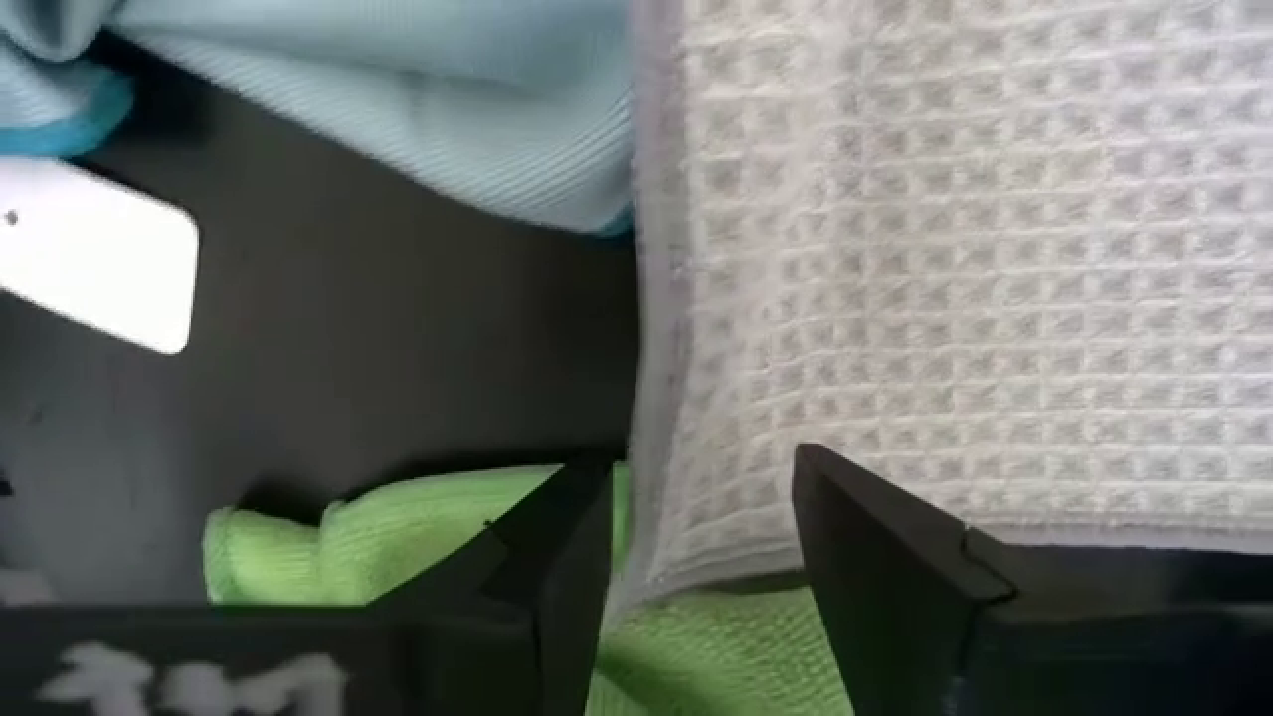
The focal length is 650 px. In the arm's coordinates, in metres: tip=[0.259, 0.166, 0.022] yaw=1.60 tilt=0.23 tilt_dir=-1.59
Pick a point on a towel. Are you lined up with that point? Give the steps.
Towel: pixel (713, 653)
Spot straight below the gripper: (701, 465)
Offset right in the picture: about 0.004 m
Offset up in the picture: about -0.034 m
Picture right, in the arm's axes = (cos(yaw), sin(yaw)) = (cos(1.60), sin(1.60)) = (-0.029, 1.000)
Picture up, in the arm's axes = (-sin(yaw), cos(yaw)) = (-1.000, -0.029)
Move = offset right * picture right + offset up * picture up = 0.004 * (-0.029, 1.000) + (-0.034) * (-1.000, -0.029) = (0.034, 0.005) m
New position = tip + move = (0.259, 0.166) + (0.034, 0.005) = (0.293, 0.171) m
Distance to move = sqrt(0.034^2 + 0.005^2) = 0.034 m
Lined up (within 0.02 m)? 0.034 >= 0.02, so no
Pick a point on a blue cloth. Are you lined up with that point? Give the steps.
Blue cloth: pixel (470, 88)
Spot straight below the gripper: (701, 465)
Offset right in the picture: about -0.041 m
Offset up in the picture: about 0.061 m
Picture right, in the arm's axes = (cos(yaw), sin(yaw)) = (cos(1.60), sin(1.60)) = (-0.029, 1.000)
Picture up, in the arm's axes = (-sin(yaw), cos(yaw)) = (-1.000, -0.029)
Move = offset right * picture right + offset up * picture up = -0.041 * (-0.029, 1.000) + 0.061 * (-1.000, -0.029) = (-0.060, -0.043) m
New position = tip + move = (0.259, 0.166) + (-0.060, -0.043) = (0.199, 0.123) m
Distance to move = sqrt((-0.060)^2 + (-0.043)^2) = 0.074 m
Lined up (within 0.02 m)? 0.074 >= 0.02, so no
